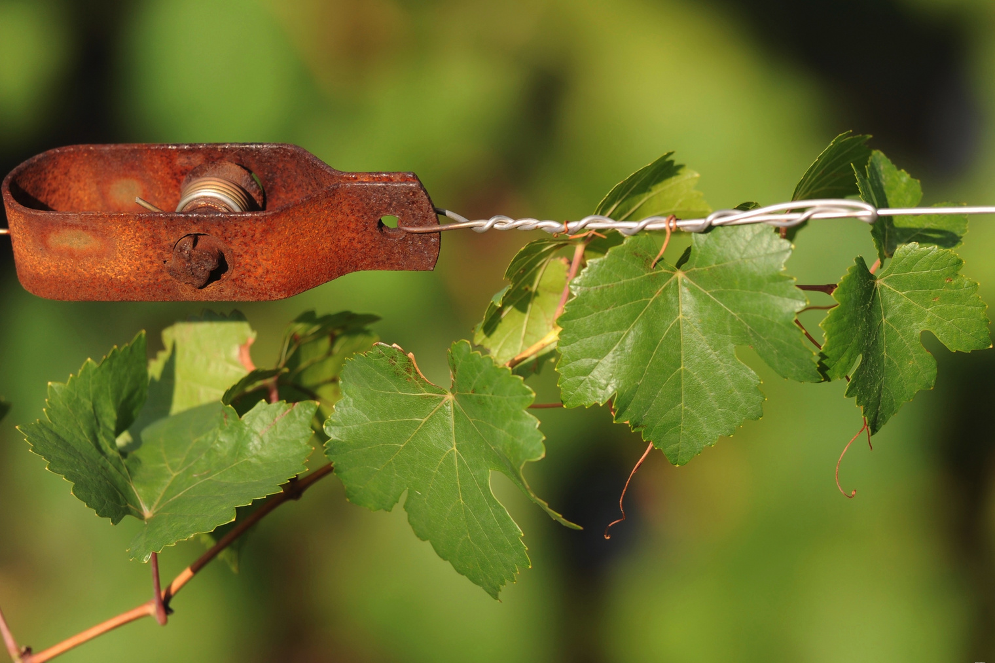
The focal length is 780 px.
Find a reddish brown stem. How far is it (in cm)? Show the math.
Location: (245, 526)
Endpoints: (163, 593), (328, 463)
Size in pixels = √((328 − 163)² + (593 − 463)²) = 210 px
Actual size ≈ 6.0 cm
Depth = focal length × actual size ÷ size in pixels = 780 × 6.0 ÷ 210 = 22.3 cm
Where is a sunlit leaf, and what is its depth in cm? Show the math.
Location: (683, 336)
Endpoints: (560, 385), (797, 290)
Size in pixels = √((797 − 560)² + (385 − 290)²) = 255 px
Actual size ≈ 5.8 cm
Depth = focal length × actual size ÷ size in pixels = 780 × 5.8 ÷ 255 = 17.7 cm
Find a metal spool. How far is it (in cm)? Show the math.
Location: (220, 190)
Endpoints: (179, 192), (260, 188)
Size in pixels = √((260 − 179)² + (192 − 188)²) = 81 px
Actual size ≈ 2.0 cm
Depth = focal length × actual size ÷ size in pixels = 780 × 2.0 ÷ 81 = 19.3 cm
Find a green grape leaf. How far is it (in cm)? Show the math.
Location: (167, 453)
Endpoints: (26, 429), (300, 471)
Size in pixels = √((300 − 26)² + (471 − 429)²) = 277 px
Actual size ≈ 7.1 cm
Depth = focal length × actual size ÷ size in pixels = 780 × 7.1 ÷ 277 = 20.0 cm
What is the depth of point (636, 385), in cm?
17.8
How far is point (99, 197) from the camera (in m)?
0.210
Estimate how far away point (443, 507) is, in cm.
19.3
